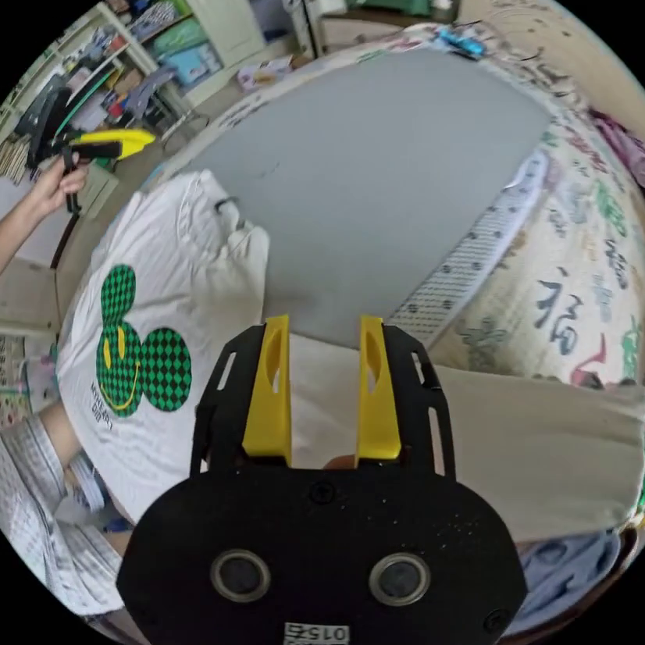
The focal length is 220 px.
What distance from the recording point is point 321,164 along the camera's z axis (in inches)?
10.07

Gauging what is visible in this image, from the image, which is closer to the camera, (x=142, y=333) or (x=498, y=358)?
(x=498, y=358)

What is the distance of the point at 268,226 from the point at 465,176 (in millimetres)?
281

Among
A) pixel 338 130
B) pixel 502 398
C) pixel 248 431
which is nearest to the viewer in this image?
pixel 248 431

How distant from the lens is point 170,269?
26.9 centimetres

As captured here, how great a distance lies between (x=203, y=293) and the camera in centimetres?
25.3

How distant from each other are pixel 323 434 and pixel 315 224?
0.782 ft

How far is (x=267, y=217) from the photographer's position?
253 millimetres

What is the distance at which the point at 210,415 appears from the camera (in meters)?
0.07

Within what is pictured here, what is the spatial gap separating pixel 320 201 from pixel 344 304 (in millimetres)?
135

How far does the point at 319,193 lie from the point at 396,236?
0.363 feet

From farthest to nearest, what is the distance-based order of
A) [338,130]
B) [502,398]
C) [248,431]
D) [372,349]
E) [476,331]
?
[338,130] > [476,331] > [502,398] > [372,349] > [248,431]

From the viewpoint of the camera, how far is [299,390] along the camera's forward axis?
0.739 feet

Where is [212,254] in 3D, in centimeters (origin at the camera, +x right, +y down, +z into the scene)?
(-14.3, -8.9, 25.8)

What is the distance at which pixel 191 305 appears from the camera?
25.4 centimetres

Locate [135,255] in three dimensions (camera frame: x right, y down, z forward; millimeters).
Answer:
(-326, -115, 288)

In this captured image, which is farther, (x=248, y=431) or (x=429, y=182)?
(x=429, y=182)

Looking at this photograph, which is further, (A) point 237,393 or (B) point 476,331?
(B) point 476,331

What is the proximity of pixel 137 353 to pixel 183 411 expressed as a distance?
0.13 metres

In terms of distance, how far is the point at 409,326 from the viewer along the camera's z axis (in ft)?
0.72

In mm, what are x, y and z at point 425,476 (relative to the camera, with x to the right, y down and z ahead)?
(27, 40, 45)

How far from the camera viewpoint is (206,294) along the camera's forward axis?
25.2 cm

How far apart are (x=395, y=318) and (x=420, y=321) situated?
27 mm
